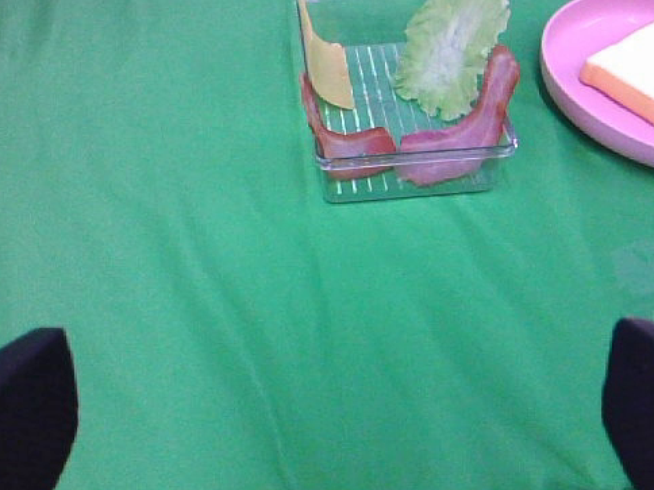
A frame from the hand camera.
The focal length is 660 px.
The distance between the camera and the surface at x=520, y=56 comes out to 55.7 cm.
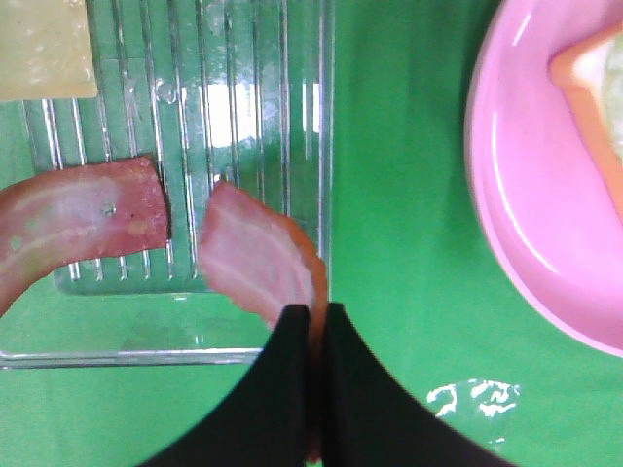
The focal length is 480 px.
The distance between the camera and the surface at x=509, y=105 comes out to 20.2 cm.
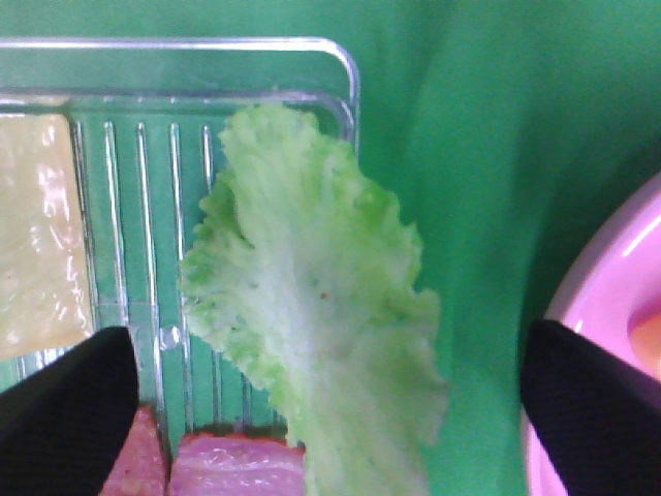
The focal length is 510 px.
The distance between the camera and the surface at x=201, y=272 comes out to 18.0 cm.
